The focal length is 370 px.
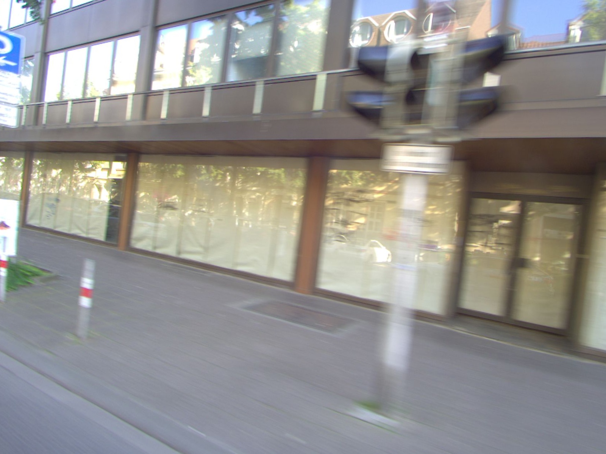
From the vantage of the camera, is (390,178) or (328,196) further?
(328,196)

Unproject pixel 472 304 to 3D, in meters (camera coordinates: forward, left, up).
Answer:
(7.12, -3.21, -1.41)

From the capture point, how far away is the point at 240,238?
8.66 metres

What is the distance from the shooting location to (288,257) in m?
8.00

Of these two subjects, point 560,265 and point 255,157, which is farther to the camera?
point 255,157

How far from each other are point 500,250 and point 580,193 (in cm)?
151

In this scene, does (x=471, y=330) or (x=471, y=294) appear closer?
(x=471, y=330)

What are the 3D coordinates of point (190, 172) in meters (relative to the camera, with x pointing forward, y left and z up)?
(9.57, 2.89, 1.35)

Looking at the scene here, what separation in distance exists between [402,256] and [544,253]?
95.1 inches

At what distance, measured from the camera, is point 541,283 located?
21.7 feet

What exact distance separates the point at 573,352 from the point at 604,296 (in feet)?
2.92

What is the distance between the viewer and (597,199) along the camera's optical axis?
223 inches

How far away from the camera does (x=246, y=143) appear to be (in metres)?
7.53

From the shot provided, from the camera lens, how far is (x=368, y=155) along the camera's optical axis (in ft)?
23.4

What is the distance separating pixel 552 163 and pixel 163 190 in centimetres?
876

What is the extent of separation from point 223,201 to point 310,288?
9.96 ft

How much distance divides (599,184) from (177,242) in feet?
29.1

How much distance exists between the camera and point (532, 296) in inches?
262

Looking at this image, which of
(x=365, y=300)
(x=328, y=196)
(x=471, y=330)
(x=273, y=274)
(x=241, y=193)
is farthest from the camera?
(x=241, y=193)

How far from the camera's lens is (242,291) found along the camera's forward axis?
7129mm

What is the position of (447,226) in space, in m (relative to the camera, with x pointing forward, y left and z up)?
(6.52, -2.50, 0.00)

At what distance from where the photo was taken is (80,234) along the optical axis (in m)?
11.8

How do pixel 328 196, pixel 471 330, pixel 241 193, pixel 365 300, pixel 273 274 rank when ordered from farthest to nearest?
pixel 241 193
pixel 273 274
pixel 328 196
pixel 365 300
pixel 471 330
